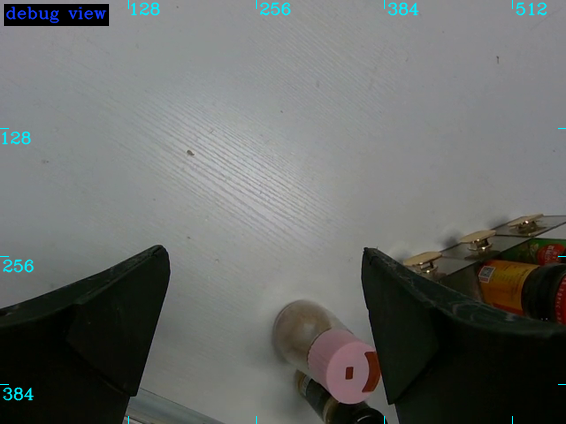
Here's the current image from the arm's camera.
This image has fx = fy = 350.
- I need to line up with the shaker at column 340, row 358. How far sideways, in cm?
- Right 5 centimeters.
